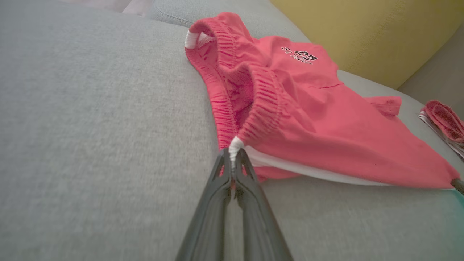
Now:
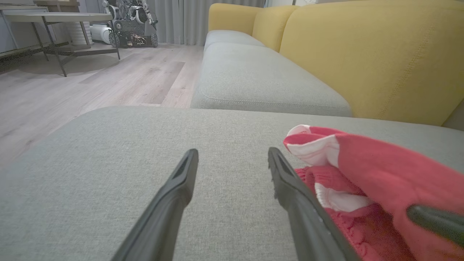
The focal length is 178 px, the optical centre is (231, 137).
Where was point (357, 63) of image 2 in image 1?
[337, 12]
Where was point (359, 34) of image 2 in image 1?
out of view
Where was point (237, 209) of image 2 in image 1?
[179, 121]
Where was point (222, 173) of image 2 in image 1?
[165, 81]
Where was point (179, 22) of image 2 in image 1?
out of view
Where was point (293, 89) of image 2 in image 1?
[267, 25]
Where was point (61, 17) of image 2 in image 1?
out of view
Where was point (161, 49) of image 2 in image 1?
out of view
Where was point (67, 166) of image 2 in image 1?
out of view
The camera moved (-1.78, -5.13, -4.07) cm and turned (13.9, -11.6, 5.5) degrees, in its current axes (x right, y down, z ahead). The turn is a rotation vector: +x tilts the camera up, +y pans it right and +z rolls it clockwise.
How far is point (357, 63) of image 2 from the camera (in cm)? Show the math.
Same point in image 1: (337, 12)
Lens distortion: too large to triangulate
Depth ≈ 64.1 cm
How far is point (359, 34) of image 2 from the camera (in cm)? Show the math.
Same point in image 1: out of view, so can't triangulate
Depth ≈ 64.2 cm
